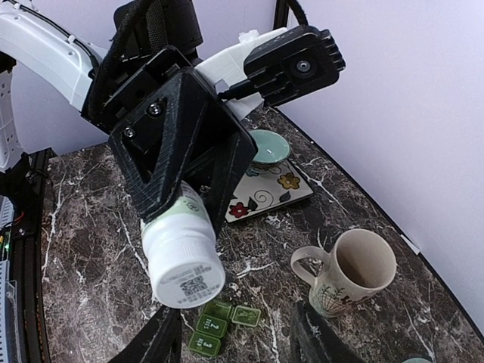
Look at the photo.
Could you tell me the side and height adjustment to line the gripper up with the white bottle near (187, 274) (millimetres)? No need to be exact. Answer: 16 to the left / 26 up
